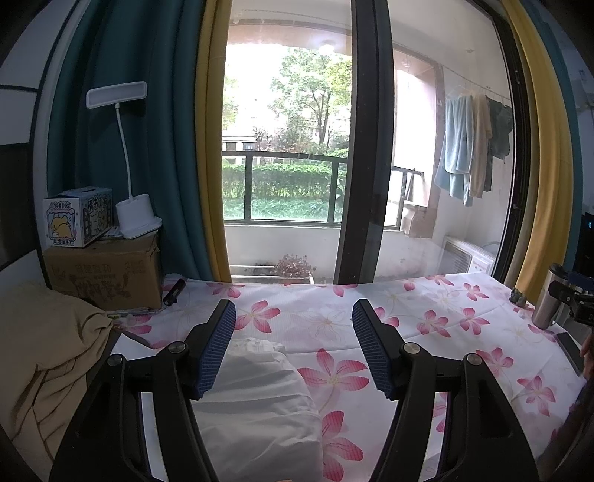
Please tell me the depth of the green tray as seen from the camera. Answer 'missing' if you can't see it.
missing
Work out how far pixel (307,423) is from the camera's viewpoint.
About 174 millimetres
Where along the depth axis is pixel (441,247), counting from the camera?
About 2039 millimetres
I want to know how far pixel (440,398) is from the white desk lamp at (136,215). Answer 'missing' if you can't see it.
About 685 millimetres
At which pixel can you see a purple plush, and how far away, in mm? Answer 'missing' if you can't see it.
missing
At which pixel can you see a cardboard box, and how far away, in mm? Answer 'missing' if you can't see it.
(104,270), 317 millimetres
